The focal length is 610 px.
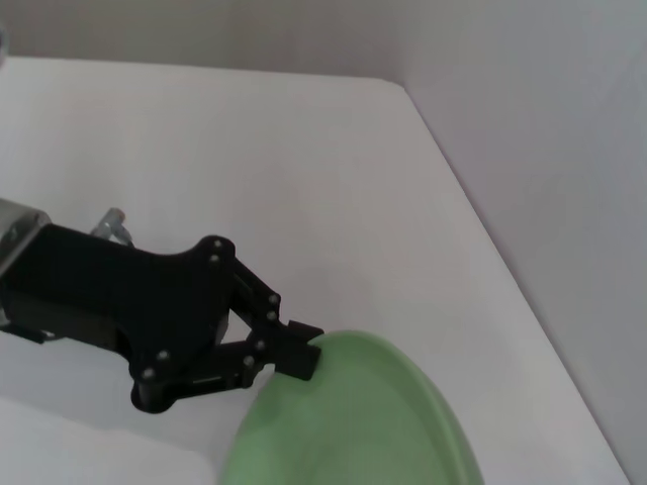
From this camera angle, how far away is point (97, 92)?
1.919 ft

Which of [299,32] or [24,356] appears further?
[299,32]

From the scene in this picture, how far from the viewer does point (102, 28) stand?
0.826 metres

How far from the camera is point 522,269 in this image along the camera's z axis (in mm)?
540

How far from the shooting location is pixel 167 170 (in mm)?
539

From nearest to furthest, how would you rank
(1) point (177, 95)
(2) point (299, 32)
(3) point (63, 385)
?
(3) point (63, 385), (1) point (177, 95), (2) point (299, 32)

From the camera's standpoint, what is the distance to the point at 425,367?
466 mm

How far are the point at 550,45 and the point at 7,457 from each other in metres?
0.473

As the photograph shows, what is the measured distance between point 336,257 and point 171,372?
0.915 ft

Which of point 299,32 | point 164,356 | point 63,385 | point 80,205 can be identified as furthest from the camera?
point 299,32

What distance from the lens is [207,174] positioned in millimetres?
547

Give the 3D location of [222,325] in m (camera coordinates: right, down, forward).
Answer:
(-0.050, 0.038, 0.284)

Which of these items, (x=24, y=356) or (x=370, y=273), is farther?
(x=370, y=273)

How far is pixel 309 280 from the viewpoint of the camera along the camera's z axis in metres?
0.495

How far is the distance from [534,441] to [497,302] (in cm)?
12.3

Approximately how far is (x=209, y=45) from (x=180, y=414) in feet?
2.014

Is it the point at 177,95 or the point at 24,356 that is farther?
the point at 177,95

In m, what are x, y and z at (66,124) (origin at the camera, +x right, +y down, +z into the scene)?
(-0.234, -0.105, 0.546)

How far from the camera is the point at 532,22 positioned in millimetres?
502

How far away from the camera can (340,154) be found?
613mm

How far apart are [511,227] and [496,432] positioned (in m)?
0.190

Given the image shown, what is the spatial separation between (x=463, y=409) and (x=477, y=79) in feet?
1.005

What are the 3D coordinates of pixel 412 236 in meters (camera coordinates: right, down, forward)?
(0.075, -0.006, 0.558)
